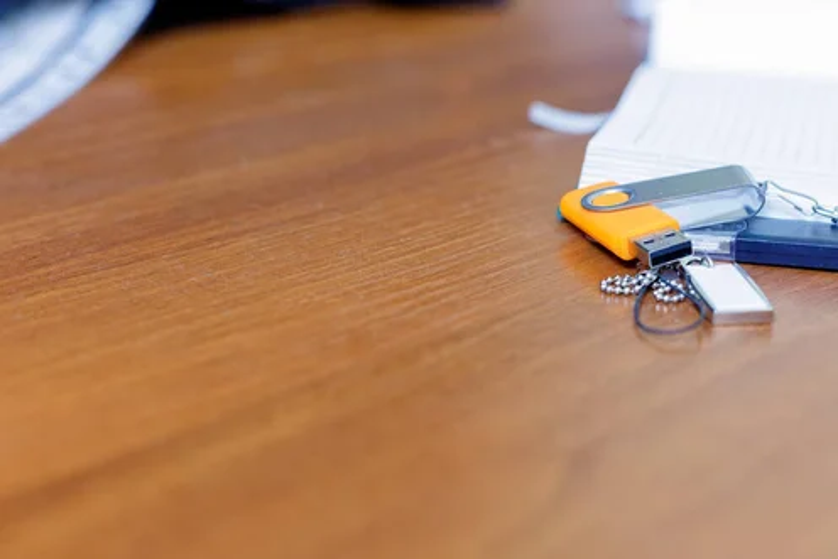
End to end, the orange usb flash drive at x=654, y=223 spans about 6.0 centimeters.
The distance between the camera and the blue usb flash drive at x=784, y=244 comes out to 45.0 centimeters.
